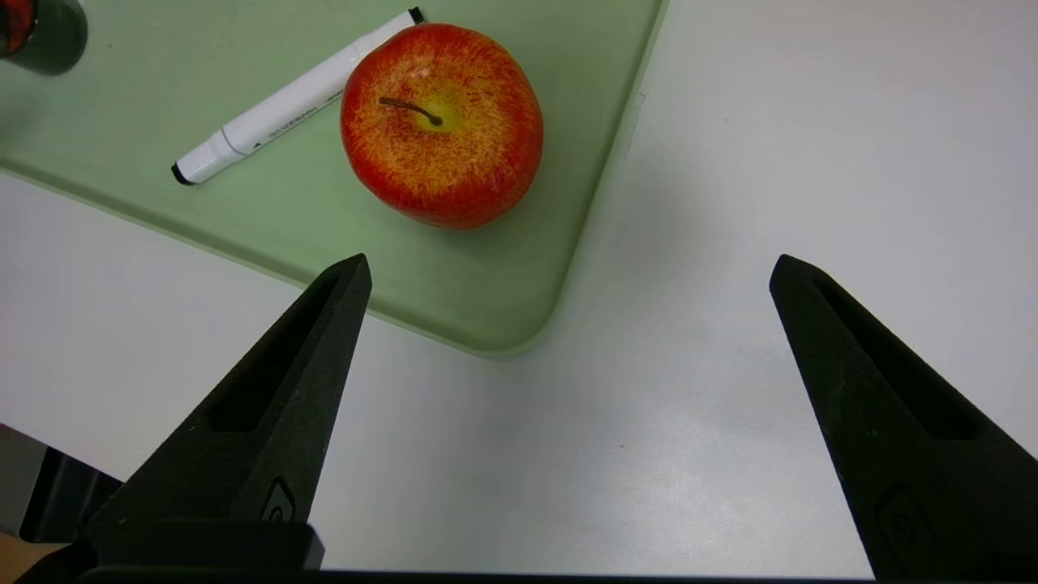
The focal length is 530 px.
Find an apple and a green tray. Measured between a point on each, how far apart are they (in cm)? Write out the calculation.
Apple: at (441, 122), depth ~ 19.5 cm
Green tray: at (185, 57), depth ~ 28.5 cm
Offset across the image ~ 16.8 cm
Depth offset = 28.5 - 19.5 = 9.0 cm
Straight-line distance = sqrt(offset across the image**2 + depth offset**2) = sqrt(16.8**2 + 9.0**2) = 19.1 cm
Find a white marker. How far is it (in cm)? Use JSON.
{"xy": [311, 92], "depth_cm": 25.7}
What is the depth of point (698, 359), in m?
0.24
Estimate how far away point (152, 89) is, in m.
0.29
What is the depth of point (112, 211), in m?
0.29
